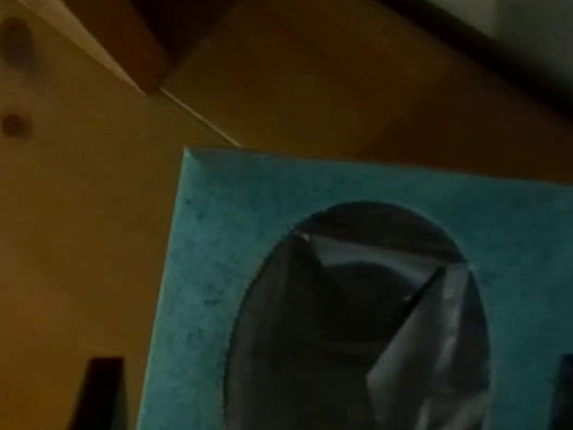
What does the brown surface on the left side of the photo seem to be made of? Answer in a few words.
Wood, with visible knots
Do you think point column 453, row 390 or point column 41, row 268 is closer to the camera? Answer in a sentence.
Between point column 453, row 390 and point column 41, row 268, the one more in the foreground is point column 453, row 390.
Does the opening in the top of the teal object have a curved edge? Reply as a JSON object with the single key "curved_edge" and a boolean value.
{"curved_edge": true}
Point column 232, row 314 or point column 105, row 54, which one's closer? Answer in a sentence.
Measured from the camera, the closer of point column 105, row 54 and point column 232, row 314 is point column 232, row 314.
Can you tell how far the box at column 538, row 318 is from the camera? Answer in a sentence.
The box at column 538, row 318 lies at roughly 20.1 centimetres from the camera.
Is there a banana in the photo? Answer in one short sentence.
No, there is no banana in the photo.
